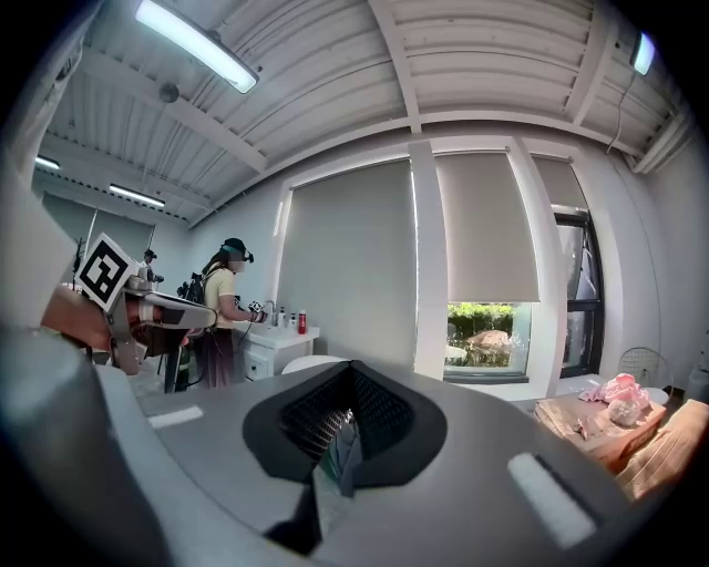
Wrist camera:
Prompt: For the spot at (331, 275) and the spot at (402, 347), how much farther from the camera is the first?
Response: Approximately 0.34 m

Prompt: Farther one, the spot at (442, 154) or the spot at (502, 267)?
Response: The spot at (442, 154)

Prompt: What is the depth value of the spot at (214, 240)?
Response: Approximately 2.61 m

Prompt: So how far away from us is the spot at (478, 271) in this picture?
Response: Approximately 1.11 m

